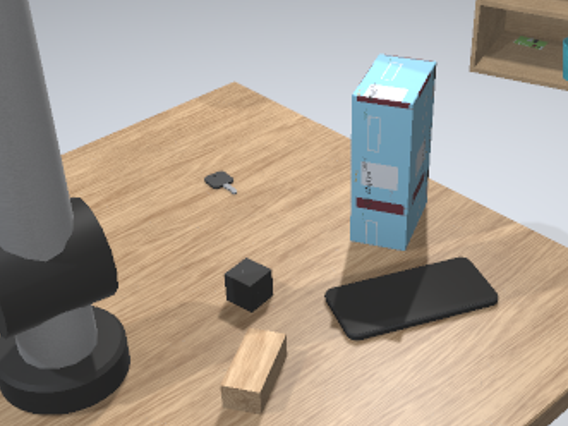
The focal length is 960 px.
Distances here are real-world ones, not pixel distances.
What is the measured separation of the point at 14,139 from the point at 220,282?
321 millimetres

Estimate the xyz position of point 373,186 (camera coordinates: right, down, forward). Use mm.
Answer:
(90, -27, 971)

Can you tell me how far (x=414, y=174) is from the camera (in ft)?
3.194

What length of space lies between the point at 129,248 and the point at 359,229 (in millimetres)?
243

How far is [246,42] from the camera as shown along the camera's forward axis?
9.470 feet

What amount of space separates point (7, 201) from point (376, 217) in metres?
0.400

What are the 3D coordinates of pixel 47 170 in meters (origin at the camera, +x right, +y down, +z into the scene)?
(-0.177, -0.031, 0.730)

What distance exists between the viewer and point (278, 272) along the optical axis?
3.214ft

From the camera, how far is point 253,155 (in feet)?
3.845

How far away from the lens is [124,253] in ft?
3.332

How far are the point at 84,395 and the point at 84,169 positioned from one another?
1.325ft

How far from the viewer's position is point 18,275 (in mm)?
751

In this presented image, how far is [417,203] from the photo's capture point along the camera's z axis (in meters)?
1.022

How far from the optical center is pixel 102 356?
2.732 ft
